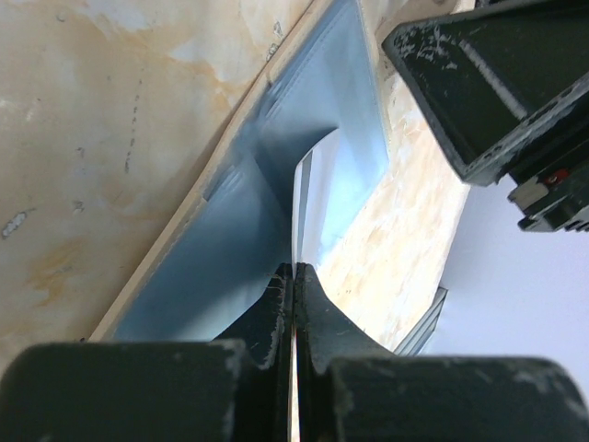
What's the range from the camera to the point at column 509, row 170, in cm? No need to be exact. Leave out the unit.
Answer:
14
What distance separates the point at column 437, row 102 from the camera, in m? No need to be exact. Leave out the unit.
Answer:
0.14
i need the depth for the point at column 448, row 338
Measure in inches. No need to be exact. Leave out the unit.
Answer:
26
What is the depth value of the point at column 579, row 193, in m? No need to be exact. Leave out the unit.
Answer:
0.11
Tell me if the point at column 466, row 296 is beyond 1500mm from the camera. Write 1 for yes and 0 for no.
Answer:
0
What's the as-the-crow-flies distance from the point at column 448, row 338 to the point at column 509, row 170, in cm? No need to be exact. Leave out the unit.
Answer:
60
